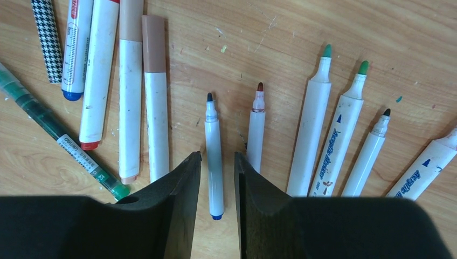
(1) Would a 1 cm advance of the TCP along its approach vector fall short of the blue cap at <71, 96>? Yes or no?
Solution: Yes.
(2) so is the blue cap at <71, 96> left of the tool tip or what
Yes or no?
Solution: Yes.
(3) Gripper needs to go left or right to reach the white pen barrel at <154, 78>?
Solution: Left.
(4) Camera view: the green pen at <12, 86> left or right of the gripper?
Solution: Left.
